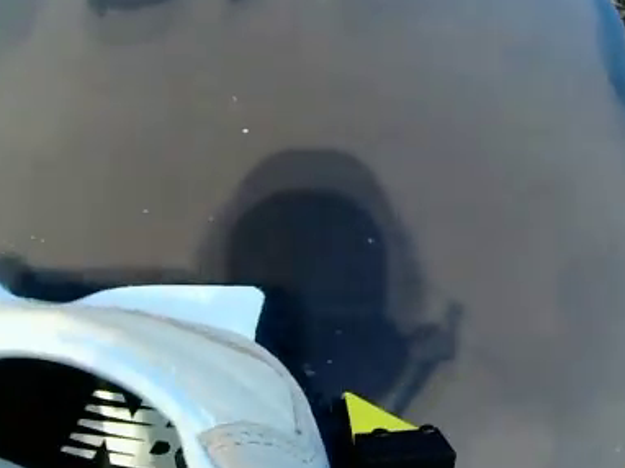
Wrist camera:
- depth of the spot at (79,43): 15.8 centimeters.
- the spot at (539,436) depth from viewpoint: 14.6 centimeters.
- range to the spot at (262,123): 15.6 centimeters.
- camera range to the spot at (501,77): 16.4 centimeters.
